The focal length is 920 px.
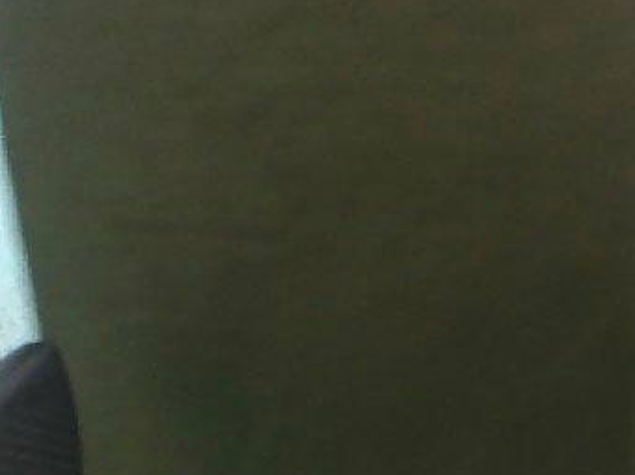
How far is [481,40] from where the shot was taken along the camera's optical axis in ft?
0.29

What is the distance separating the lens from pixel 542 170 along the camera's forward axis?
0.09 m

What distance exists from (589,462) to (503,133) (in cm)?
4.1

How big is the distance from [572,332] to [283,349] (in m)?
0.03

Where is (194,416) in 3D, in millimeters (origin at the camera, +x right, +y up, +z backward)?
(-15, -22, -116)

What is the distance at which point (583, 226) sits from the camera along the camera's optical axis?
3.72 inches

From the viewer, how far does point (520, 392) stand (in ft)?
0.34

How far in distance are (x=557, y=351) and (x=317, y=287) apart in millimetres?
27

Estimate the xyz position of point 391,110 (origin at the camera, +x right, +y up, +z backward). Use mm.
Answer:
(8, 13, -92)

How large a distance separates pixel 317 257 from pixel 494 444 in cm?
3.0

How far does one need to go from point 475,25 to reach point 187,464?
0.219 feet

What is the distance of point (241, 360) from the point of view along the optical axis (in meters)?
0.11

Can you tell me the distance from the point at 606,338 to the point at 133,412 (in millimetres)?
59

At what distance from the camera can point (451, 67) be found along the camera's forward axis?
89 mm

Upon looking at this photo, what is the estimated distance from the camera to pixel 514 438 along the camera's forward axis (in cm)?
10.6

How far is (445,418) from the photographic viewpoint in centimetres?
10.6

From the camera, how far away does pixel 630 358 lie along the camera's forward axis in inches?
3.95

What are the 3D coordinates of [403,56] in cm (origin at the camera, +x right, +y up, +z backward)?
(0.8, 1.8, -9.0)
